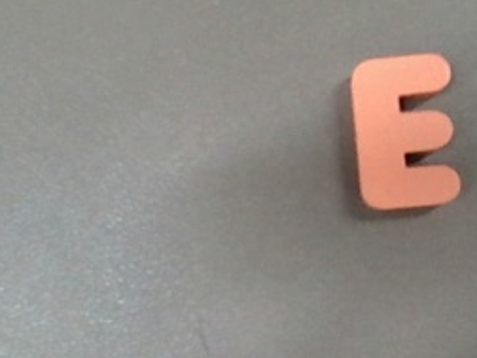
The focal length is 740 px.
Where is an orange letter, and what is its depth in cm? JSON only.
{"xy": [392, 133], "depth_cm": 15.3}
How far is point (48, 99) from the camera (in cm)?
16.5
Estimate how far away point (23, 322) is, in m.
0.164
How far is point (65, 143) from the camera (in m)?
0.165
